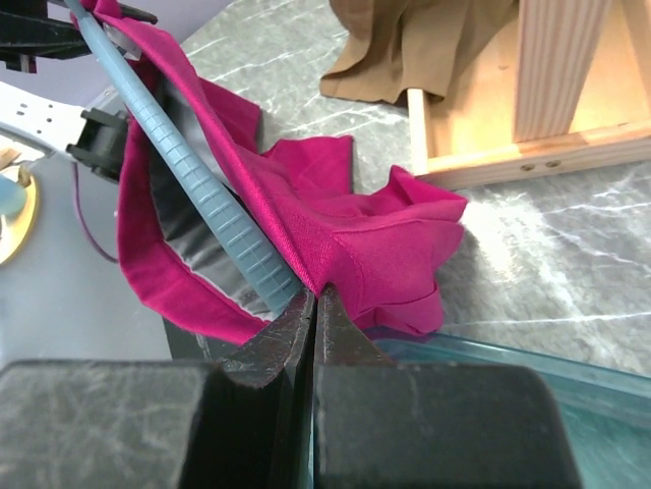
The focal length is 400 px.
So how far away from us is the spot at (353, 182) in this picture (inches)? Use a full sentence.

From the lens, the spot at (353, 182) is about 19.5 in away.

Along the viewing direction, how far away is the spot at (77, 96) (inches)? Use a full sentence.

Looking through the camera, the spot at (77, 96) is about 30.0 in away.

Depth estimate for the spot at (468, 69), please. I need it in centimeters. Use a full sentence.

In camera coordinates, the spot at (468, 69) has a depth of 46.4 cm.

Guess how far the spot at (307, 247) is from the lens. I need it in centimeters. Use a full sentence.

The camera is separated from the spot at (307, 247) by 14.6 cm.

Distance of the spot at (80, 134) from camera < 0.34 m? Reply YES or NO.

NO

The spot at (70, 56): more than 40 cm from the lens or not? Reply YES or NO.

NO

